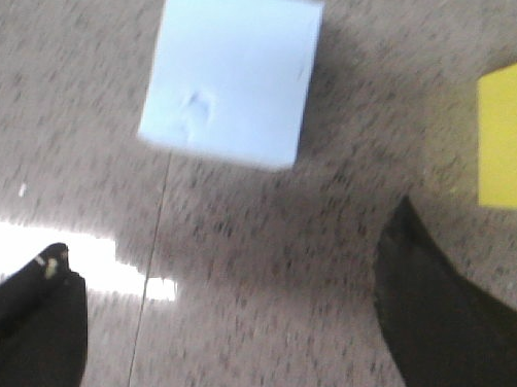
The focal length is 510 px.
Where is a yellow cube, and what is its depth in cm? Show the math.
Pixel: (513, 94)
Opposite edges: (513, 65), (513, 207)
Apparent size = 207 - 65 = 142 px
True size ≈ 6.2 cm
Depth = focal length * true size / apparent size = 510 * 6.2 / 142 = 22.3 cm
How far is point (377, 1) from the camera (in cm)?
25.6
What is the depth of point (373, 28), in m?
0.255
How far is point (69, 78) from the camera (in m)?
0.248
